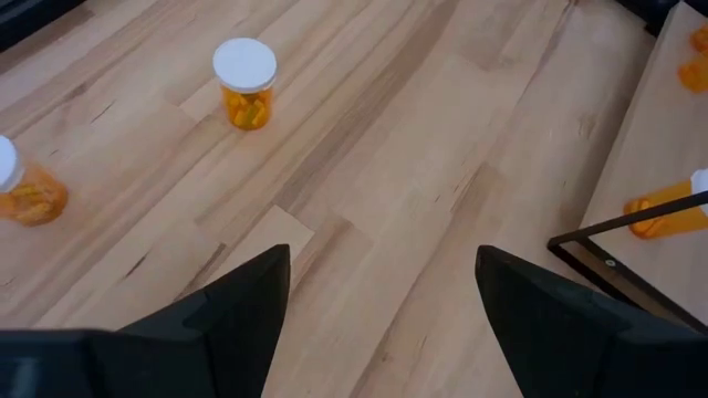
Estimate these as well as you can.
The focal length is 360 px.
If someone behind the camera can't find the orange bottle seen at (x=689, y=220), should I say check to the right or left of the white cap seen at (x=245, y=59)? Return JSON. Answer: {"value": "right"}
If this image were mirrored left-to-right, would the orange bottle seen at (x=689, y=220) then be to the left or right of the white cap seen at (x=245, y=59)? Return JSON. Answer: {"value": "left"}
